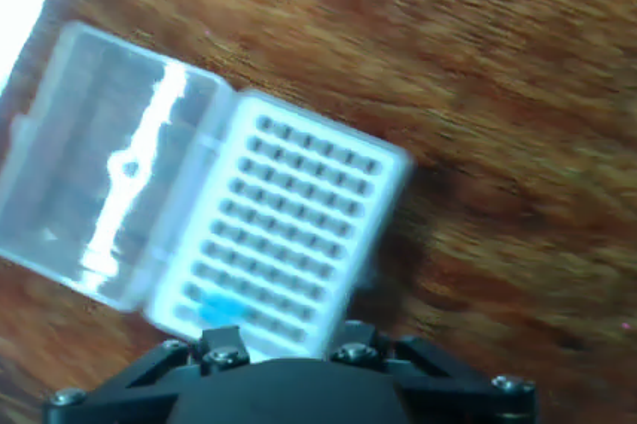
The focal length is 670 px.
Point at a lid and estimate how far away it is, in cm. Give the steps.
Location: (116, 136)
Edges: (53, 278), (154, 54)
Size in pixels = sqrt((154 - 53)^2 + (278 - 54)^2) = 246 px
Actual size ≈ 13.6 cm
Depth = focal length * actual size / size in pixels = 670 * 13.6 / 246 = 37.0 cm
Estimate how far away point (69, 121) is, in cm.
37.3
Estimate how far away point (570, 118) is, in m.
0.368
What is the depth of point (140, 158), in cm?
37.2
